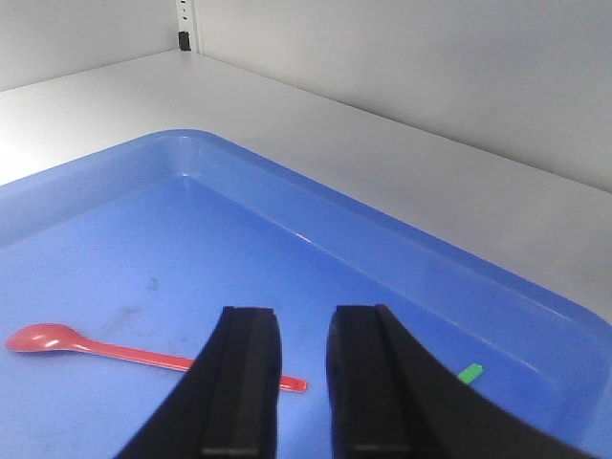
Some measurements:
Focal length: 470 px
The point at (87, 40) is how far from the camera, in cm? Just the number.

54.8

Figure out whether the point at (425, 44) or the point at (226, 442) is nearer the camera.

point at (226, 442)

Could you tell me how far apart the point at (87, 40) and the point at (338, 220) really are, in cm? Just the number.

42.8

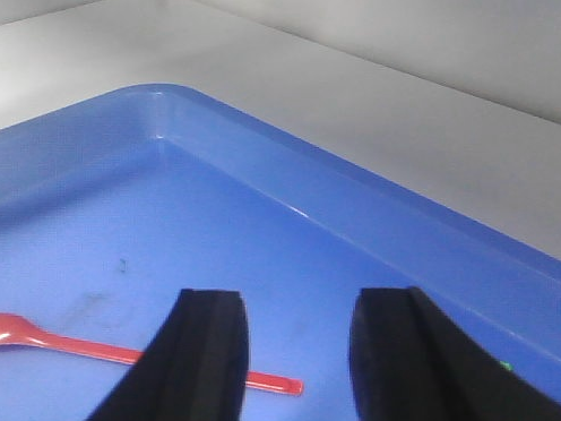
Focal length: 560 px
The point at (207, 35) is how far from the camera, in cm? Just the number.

51.8

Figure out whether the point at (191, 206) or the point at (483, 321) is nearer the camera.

point at (483, 321)

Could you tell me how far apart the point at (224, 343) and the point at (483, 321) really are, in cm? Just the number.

17.7

